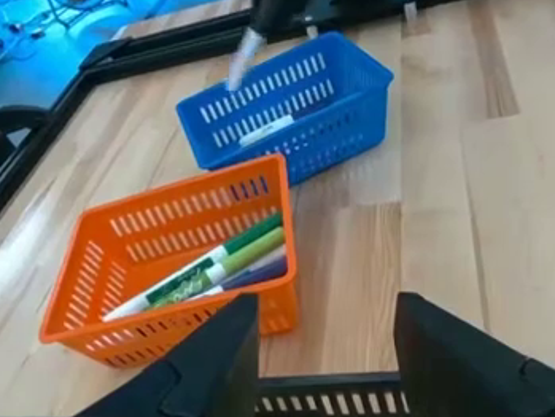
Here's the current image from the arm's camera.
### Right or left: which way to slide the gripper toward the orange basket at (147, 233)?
left

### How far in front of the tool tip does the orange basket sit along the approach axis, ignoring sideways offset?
0.252 meters

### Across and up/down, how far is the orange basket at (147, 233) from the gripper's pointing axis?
left: 0.109 meters and down: 0.074 meters

